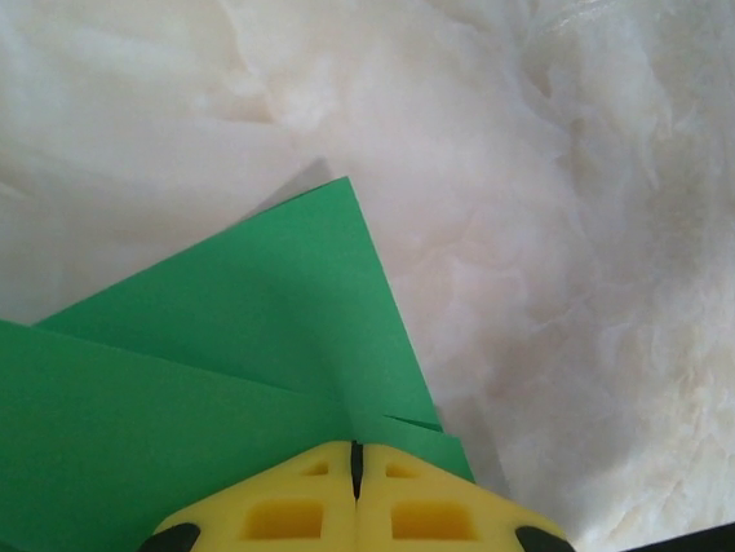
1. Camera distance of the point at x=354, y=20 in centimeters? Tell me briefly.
Looks like 9.7cm.
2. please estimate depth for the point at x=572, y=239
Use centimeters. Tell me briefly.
Somewhere near 14.6cm.
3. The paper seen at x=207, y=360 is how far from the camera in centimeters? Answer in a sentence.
The camera is 7.7cm from the paper seen at x=207, y=360.
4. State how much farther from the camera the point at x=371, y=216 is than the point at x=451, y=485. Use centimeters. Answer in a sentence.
It's 2.6cm farther away.
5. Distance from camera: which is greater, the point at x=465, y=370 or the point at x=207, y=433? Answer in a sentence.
That's the point at x=465, y=370.
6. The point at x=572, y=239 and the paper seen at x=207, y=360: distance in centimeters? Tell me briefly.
~11.1cm
